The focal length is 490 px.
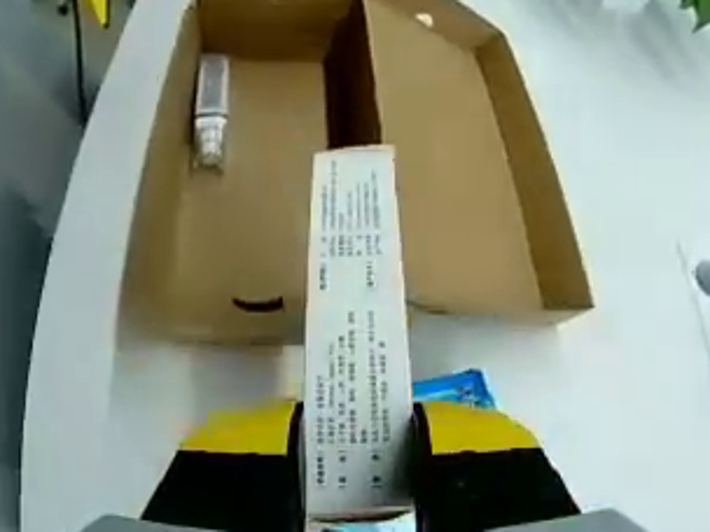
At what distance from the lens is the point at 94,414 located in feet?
0.985

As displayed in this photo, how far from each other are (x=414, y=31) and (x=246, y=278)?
0.870 ft

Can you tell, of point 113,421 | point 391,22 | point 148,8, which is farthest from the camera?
point 148,8

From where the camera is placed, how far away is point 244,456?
0.089m

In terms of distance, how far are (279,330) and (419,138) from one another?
16.4cm

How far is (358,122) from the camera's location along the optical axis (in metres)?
0.371

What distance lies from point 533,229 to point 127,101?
0.386 meters

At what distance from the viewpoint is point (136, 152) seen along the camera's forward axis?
0.393 metres

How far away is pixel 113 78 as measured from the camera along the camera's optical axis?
0.427 m

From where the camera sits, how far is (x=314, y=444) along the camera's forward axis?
4.50 inches

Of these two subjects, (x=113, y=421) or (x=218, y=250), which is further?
(x=218, y=250)

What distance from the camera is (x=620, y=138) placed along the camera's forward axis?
1.535ft

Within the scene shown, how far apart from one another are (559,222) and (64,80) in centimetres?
48.2

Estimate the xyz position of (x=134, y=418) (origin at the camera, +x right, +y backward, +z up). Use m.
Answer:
(-0.149, -0.304, -0.109)

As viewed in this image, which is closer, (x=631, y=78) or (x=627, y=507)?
(x=627, y=507)

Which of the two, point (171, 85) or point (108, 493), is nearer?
point (108, 493)

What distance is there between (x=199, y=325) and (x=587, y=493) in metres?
0.297

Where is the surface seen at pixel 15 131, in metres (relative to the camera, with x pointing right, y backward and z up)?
(-0.305, -0.353, 0.107)

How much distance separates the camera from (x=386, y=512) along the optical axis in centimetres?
10.9

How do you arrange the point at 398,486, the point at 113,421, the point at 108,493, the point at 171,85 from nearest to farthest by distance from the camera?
the point at 398,486
the point at 108,493
the point at 113,421
the point at 171,85

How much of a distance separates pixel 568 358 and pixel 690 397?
0.132 m

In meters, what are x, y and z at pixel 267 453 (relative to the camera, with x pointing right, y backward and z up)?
(-0.017, -0.090, -0.037)

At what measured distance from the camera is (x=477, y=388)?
30.4 centimetres
